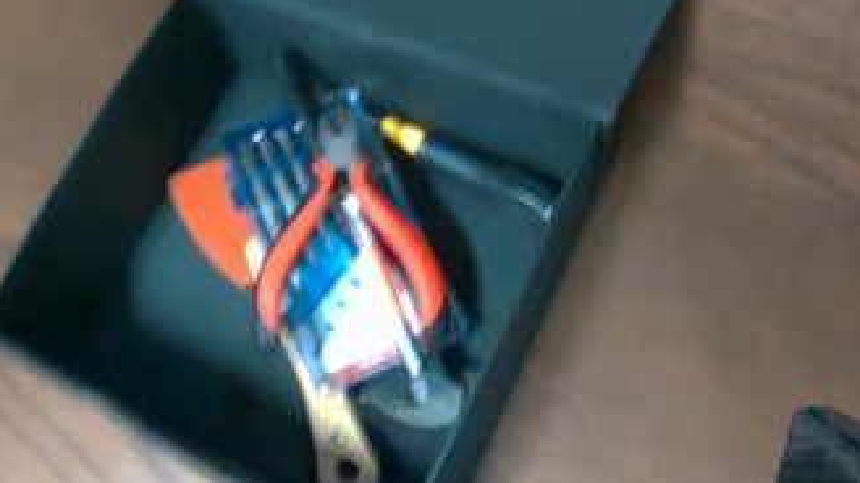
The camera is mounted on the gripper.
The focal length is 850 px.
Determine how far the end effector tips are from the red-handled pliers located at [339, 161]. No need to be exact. That's about 0.27 metres.
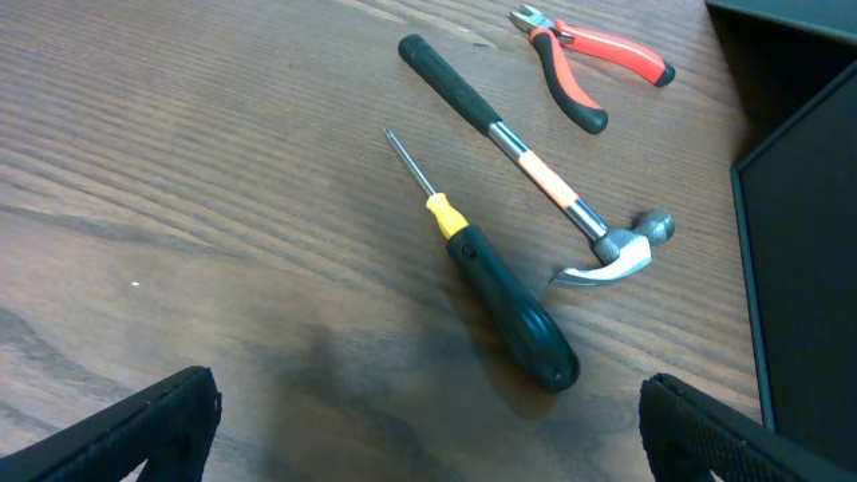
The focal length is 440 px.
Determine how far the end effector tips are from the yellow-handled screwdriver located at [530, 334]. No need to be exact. That's about 0.08 metres.
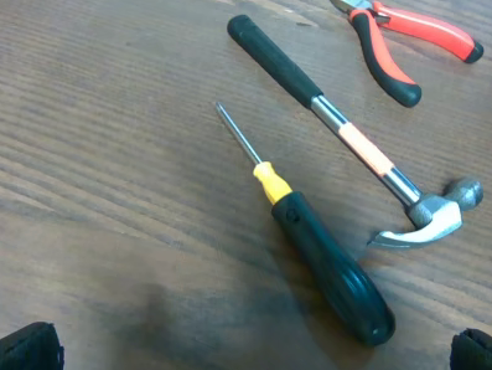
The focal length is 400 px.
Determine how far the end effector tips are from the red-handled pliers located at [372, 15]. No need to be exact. That's about 0.26 metres.
